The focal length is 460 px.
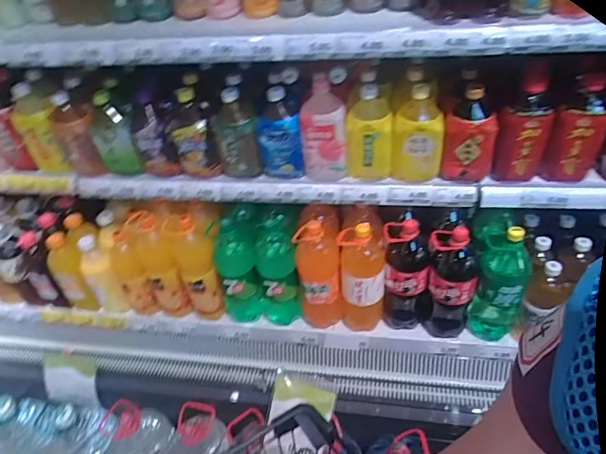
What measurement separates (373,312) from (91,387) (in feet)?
2.50

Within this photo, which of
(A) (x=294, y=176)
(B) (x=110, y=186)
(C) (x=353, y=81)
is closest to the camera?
(C) (x=353, y=81)

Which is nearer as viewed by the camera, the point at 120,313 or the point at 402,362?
the point at 402,362

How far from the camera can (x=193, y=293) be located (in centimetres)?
115.3

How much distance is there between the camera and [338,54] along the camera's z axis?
75.9 cm

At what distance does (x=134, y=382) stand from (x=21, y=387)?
351 millimetres

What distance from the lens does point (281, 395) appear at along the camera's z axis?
1047mm

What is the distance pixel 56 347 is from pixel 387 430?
0.93 m

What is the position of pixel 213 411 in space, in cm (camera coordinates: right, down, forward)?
(-22.5, 46.5, 115.2)

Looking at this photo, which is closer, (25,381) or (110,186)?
(110,186)

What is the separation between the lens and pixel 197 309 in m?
1.21

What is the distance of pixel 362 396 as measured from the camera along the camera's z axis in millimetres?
1092

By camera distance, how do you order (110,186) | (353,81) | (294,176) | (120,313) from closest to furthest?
(353,81), (294,176), (110,186), (120,313)

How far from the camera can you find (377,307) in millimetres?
1149

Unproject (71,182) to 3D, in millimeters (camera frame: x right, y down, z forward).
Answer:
(-553, -107, 1096)

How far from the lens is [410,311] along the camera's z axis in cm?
110.6

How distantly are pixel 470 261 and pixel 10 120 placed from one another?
1.08 m

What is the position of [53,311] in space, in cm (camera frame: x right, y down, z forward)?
(-71.5, 24.3, 131.5)

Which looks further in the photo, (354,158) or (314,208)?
(314,208)

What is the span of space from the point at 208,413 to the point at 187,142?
0.67m

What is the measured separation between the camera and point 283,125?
912mm

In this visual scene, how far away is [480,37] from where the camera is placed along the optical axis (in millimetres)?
693

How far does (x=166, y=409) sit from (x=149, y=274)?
381mm
